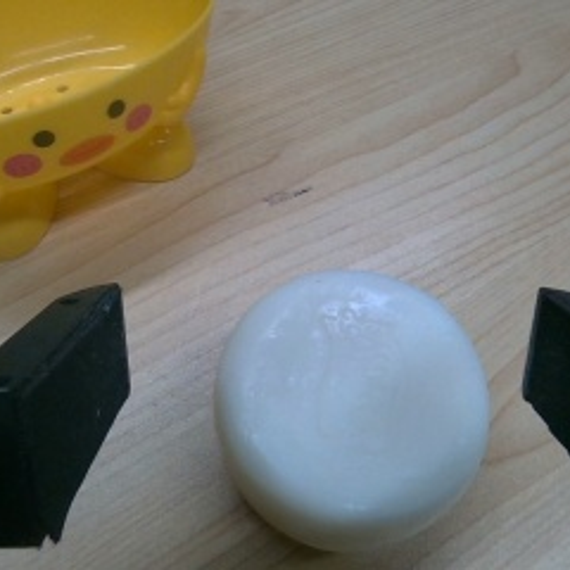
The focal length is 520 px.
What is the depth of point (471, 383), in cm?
11.7
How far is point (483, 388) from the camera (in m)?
0.12
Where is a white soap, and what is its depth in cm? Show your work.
Location: (355, 402)
Opposite edges: (305, 277), (398, 539)
Span in pixels = √((398 - 305)² + (539 - 277)²) = 278 px
Actual span ≈ 6.2 cm
Distance from the camera = focal length · actual span / span in pixels = 520 · 6.2 / 278 = 11.6 cm
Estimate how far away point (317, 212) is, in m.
0.19
